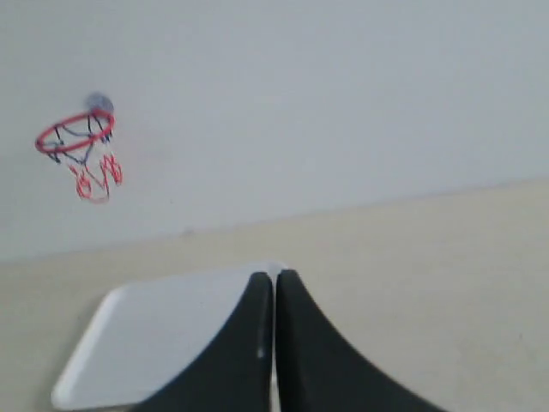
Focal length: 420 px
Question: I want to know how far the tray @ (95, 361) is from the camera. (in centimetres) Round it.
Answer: 50

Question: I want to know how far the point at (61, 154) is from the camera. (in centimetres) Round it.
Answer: 65

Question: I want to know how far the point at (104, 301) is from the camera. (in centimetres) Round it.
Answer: 58

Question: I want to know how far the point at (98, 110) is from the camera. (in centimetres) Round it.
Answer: 62

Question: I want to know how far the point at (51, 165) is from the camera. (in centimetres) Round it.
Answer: 67

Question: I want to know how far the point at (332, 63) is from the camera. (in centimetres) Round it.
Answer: 59

